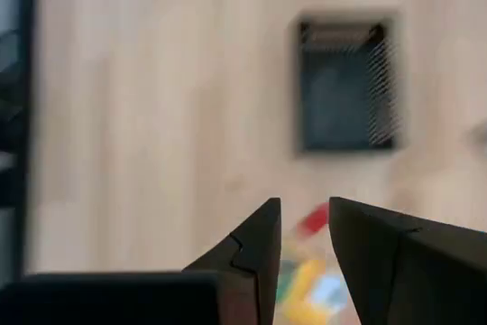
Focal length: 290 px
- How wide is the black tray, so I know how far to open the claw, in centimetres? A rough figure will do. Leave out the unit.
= 12
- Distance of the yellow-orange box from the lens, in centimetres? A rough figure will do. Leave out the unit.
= 34
